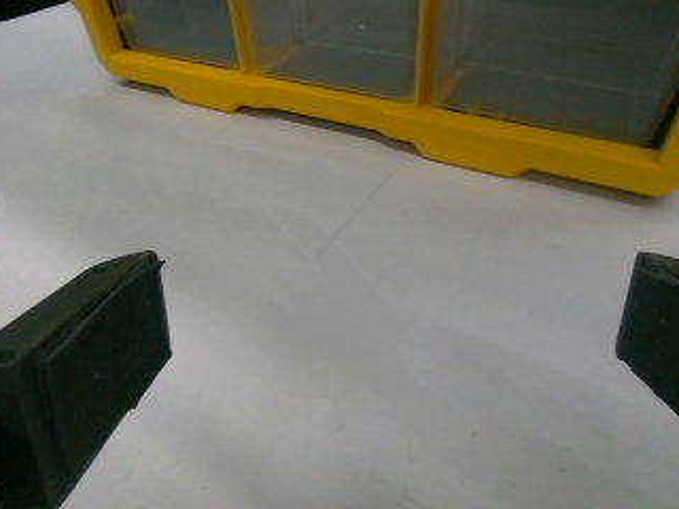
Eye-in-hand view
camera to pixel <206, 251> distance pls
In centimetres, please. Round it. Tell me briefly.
Looks like 21 cm.
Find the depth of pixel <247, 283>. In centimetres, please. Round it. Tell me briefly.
20 cm, roughly.
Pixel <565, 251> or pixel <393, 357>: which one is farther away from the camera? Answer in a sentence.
I'd go with pixel <565, 251>.
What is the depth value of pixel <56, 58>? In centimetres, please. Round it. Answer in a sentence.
Pixel <56, 58> sits about 42 cm away.
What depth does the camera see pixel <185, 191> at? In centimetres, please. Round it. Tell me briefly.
Close to 25 cm.
